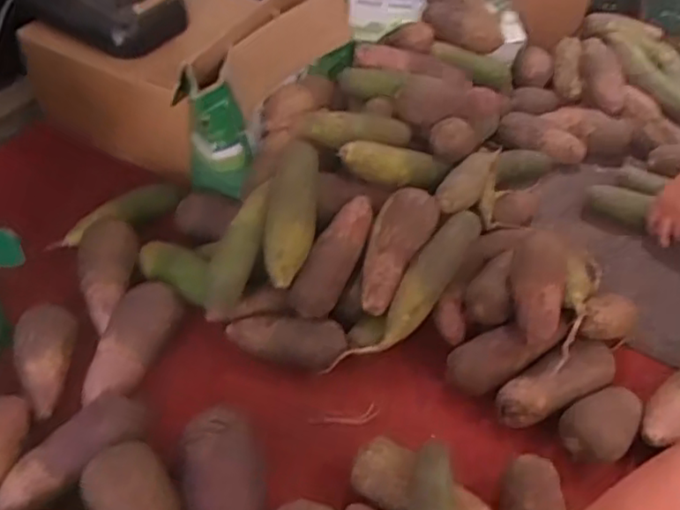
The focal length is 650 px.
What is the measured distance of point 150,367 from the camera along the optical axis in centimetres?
78.7

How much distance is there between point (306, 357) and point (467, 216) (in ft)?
0.911

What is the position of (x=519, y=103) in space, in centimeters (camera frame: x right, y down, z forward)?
(35.9, -30.3, 130.6)

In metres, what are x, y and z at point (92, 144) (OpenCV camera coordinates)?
(-0.431, -0.192, 1.138)

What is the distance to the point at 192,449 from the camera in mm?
701

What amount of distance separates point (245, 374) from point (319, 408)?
0.103 m

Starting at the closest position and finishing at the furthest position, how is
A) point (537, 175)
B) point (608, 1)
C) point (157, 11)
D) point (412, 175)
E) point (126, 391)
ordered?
point (126, 391)
point (412, 175)
point (157, 11)
point (537, 175)
point (608, 1)

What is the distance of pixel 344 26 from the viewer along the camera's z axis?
1.159 meters

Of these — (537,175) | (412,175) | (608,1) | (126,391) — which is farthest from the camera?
(608,1)

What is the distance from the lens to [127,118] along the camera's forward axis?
3.540ft

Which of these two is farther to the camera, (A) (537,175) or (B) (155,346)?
(A) (537,175)

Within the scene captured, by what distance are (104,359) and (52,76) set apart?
0.520 meters

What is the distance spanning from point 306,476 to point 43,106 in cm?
75.4

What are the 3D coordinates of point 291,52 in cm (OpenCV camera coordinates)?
(-8.7, -36.5, 117.6)

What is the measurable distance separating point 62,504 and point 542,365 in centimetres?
57.9

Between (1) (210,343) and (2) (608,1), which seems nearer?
(1) (210,343)

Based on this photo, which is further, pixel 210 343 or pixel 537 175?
pixel 537 175

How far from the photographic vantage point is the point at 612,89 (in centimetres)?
126.6

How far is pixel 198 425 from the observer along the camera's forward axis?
2.336ft

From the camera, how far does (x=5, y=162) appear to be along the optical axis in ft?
3.290

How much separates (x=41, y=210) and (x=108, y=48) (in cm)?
28.5

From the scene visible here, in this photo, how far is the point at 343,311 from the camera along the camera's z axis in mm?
883

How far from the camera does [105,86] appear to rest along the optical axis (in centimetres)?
103.9
